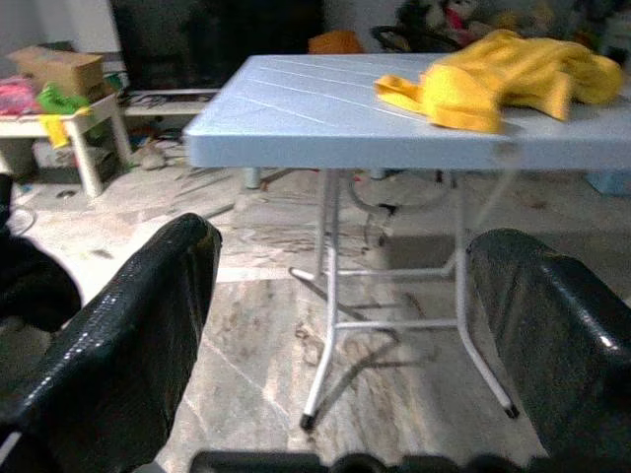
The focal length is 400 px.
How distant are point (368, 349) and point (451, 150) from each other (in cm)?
75.5

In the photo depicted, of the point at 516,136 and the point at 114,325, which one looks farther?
the point at 516,136

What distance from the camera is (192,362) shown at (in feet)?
0.272

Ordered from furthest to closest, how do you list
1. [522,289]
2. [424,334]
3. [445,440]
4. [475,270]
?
[424,334] → [445,440] → [475,270] → [522,289]

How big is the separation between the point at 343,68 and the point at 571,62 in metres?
0.461

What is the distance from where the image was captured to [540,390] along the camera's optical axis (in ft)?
0.248

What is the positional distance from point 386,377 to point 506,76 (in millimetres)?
771

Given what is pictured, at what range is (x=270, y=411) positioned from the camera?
97.7cm

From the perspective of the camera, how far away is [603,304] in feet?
0.213

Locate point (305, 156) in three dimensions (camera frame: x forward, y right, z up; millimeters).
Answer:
(494, -14, 95)

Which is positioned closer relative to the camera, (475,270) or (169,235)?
(169,235)

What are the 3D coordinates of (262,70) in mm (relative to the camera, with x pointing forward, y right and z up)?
(881, -120, 361)

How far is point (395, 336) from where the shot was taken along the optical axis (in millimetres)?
1155

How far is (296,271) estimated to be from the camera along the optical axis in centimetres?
135.6

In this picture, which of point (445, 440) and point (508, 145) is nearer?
point (508, 145)

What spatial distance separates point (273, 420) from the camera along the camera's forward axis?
0.958 m

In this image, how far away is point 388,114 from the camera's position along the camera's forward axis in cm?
56.0

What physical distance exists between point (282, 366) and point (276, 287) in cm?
32.6

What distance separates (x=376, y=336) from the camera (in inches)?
45.49

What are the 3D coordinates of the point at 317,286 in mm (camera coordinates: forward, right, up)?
(1354, 5, -181)

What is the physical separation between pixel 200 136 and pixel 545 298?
470mm

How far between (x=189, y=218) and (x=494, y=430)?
1038 mm

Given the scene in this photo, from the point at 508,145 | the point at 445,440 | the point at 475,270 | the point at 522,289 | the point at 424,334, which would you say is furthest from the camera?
the point at 424,334
